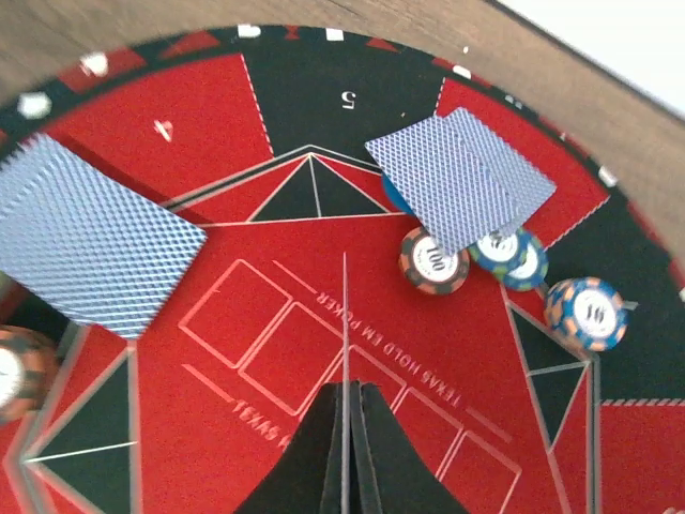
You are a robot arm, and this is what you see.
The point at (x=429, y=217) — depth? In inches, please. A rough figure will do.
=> 9
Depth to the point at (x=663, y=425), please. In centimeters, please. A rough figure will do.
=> 24
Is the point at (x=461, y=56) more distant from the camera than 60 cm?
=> No
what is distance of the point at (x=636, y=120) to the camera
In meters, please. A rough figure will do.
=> 0.32
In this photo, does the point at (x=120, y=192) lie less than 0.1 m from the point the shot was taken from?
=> No
